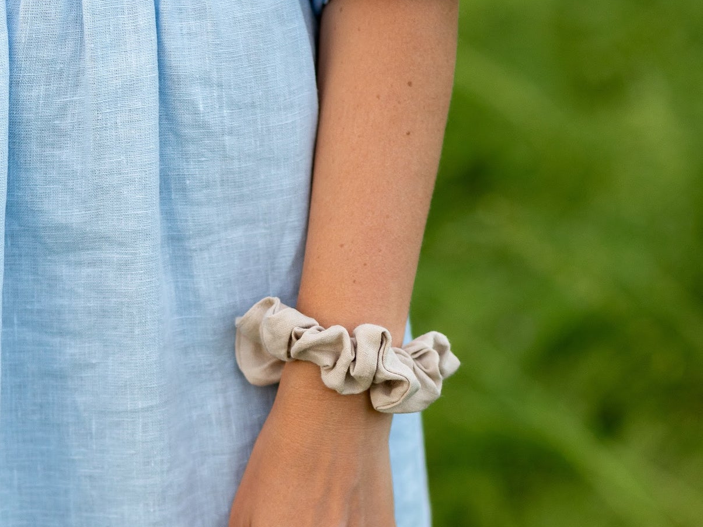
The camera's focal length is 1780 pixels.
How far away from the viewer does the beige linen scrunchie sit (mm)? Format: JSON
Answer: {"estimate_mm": 838}
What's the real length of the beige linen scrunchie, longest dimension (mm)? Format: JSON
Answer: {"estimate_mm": 103}
